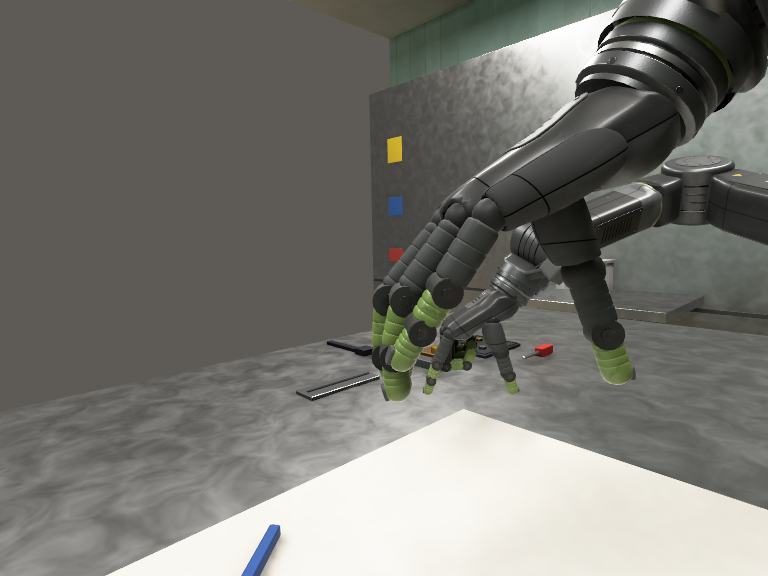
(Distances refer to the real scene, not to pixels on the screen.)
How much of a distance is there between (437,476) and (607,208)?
433 mm

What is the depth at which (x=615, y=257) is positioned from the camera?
2.333 m

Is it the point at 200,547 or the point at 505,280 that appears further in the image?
the point at 505,280

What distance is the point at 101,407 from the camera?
2.497ft

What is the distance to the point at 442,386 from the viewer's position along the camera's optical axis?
831 millimetres

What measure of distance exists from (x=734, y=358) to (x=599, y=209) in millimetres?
620

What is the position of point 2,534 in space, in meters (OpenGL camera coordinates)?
(-0.372, -0.240, -0.439)

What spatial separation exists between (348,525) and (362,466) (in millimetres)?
103

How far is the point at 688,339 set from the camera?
113.9 centimetres

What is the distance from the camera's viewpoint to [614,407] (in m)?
0.718

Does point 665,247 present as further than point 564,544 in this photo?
Yes

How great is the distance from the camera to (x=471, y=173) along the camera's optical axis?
2.921 metres

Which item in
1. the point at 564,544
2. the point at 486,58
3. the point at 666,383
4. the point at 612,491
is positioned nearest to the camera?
the point at 564,544

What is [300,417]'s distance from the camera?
0.703 meters

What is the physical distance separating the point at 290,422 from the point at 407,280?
545mm

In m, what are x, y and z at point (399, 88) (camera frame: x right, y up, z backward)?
(0.114, 1.462, -3.299)

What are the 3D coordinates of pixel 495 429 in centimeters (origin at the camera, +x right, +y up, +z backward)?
(14.8, -18.8, -59.8)

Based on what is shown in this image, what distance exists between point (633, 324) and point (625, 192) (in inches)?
31.34

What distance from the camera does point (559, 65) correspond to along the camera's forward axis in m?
2.443

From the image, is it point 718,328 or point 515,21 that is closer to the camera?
point 718,328

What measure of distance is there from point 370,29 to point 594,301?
5.026 meters

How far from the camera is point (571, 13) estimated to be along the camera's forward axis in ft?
11.143

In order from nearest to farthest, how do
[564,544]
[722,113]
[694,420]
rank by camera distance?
[564,544], [694,420], [722,113]
